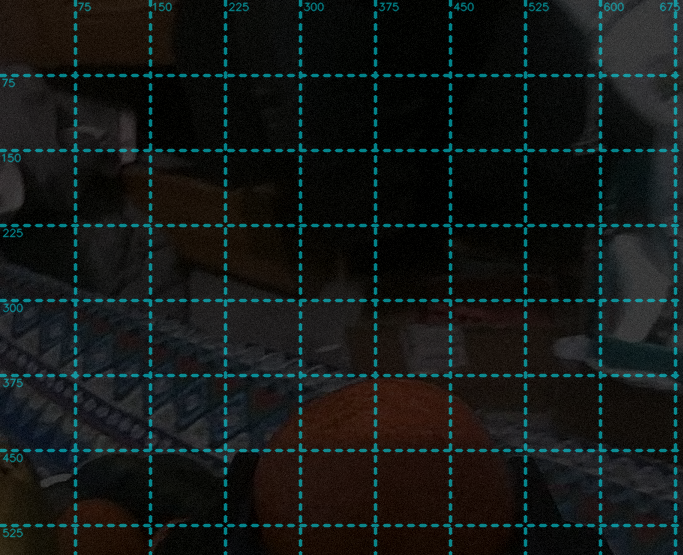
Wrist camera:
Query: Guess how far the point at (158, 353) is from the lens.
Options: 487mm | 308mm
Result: 487mm
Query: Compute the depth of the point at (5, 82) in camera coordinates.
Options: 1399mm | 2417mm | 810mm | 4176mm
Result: 810mm
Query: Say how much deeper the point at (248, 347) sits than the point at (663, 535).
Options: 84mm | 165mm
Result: 165mm
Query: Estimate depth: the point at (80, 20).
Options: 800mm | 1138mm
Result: 800mm
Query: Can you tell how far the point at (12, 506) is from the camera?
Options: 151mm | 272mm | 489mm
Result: 151mm
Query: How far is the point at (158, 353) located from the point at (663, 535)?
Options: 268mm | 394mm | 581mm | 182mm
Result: 394mm
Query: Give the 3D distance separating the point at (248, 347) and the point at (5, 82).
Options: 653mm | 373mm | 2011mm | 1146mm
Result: 653mm
